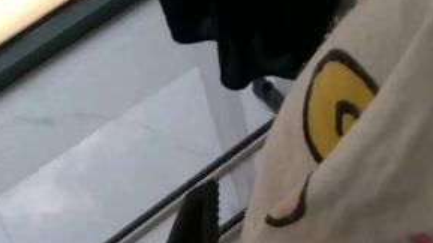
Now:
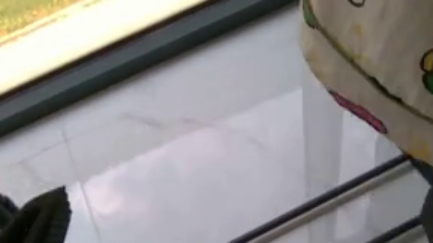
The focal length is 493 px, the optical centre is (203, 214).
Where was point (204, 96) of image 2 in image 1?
[92, 89]
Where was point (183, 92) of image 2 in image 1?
[72, 88]
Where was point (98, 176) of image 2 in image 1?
[1, 182]
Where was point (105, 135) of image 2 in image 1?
[3, 141]
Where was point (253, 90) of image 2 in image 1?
[138, 77]
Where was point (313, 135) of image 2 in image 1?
[197, 112]
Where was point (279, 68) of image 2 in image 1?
[159, 52]
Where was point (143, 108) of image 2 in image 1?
[35, 109]
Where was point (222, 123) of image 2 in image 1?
[112, 113]
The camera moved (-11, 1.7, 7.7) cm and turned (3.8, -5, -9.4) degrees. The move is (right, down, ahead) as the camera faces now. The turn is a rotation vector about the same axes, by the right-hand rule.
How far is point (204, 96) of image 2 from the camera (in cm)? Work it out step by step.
Match in image 1: (92, 89)
Lens distortion: small
Without the rotation = (92, 89) rotated by (-3.8, 5, 9.4) degrees = (156, 112)
Parallax in x = 156 - 204 = -48 px
Pixels from centre = 156 - 203 = -47 px
Depth = (focal length * move right - pixels from centre * move ahead) / parallax = (493 * (-11) - (-47) * 7.7) / (-48) = (-5423 - (-361.9)) / (-48) = -5061.1 / (-48) = 105.4 cm
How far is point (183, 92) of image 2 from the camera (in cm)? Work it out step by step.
Match in image 1: (72, 88)
Lens distortion: small
Without the rotation = (72, 88) rotated by (-3.8, 5, 9.4) degrees = (137, 109)
Parallax in x = 137 - 183 = -46 px
Pixels from centre = 137 - 203 = -66 px
Depth = (focal length * move right - pixels from centre * move ahead) / parallax = (493 * (-11) - (-66) * 7.7) / (-46) = (-5423 - (-508.2)) / (-46) = -4914.8 / (-46) = 106.8 cm
